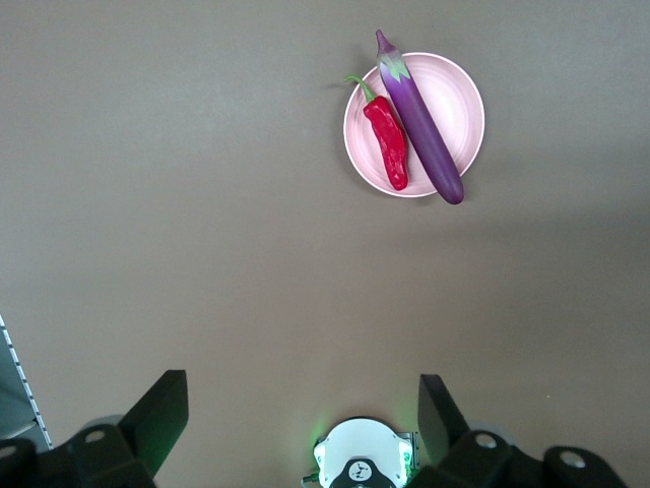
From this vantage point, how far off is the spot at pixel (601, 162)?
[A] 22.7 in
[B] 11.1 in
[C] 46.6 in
A
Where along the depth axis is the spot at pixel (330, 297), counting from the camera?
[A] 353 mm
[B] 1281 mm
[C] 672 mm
C
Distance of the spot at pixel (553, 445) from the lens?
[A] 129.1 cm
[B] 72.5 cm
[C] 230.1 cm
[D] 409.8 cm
B
